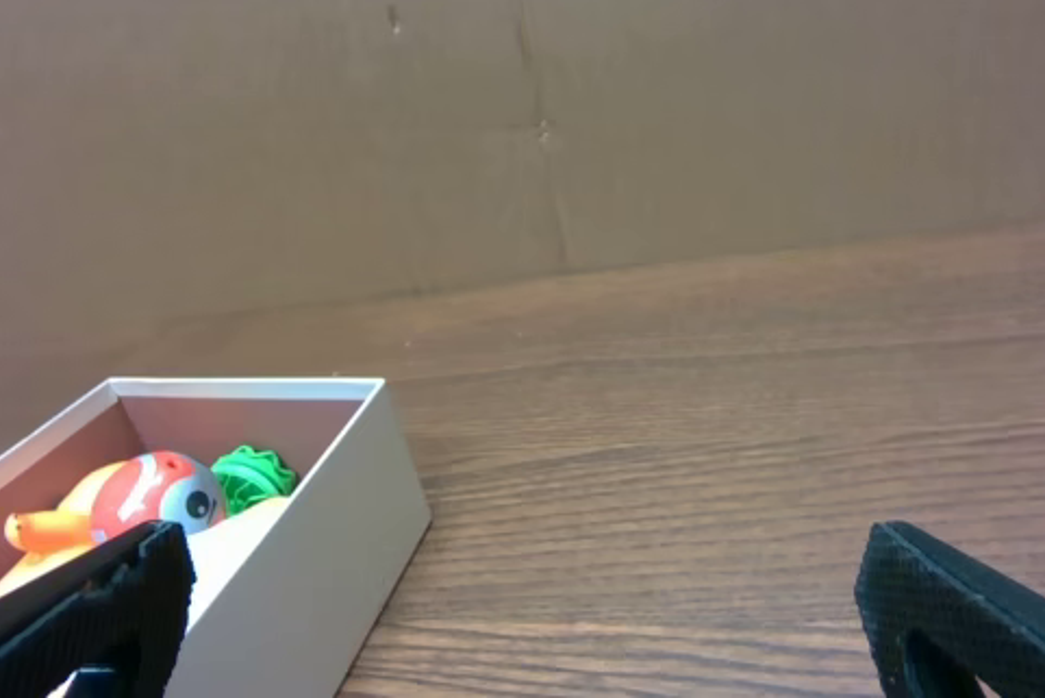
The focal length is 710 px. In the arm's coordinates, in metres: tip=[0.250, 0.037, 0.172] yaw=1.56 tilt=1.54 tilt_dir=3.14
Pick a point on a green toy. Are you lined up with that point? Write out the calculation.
Green toy: pixel (253, 472)
Where the gripper would land if lowered vertically: below the picture
Offset right in the picture ≈ -0.171 m
Offset up in the picture ≈ 0.223 m
Picture right, in the arm's axes = (cos(yaw), sin(yaw)) = (cos(1.56), sin(1.56)) = (0.011, 1.000)
Picture up, in the arm's axes = (-sin(yaw), cos(yaw)) = (-1.000, 0.011)
Move = offset right * picture right + offset up * picture up = -0.171 * (0.011, 1.000) + 0.223 * (-1.000, 0.011) = (-0.225, -0.169) m
Goal = tip + move = (0.250, 0.037) + (-0.225, -0.169) = (0.025, -0.132) m
Distance to move = sqrt((-0.225)^2 + (-0.169)^2) = 0.281 m
Lined up (within 0.02 m)? 0.281 >= 0.02, so no
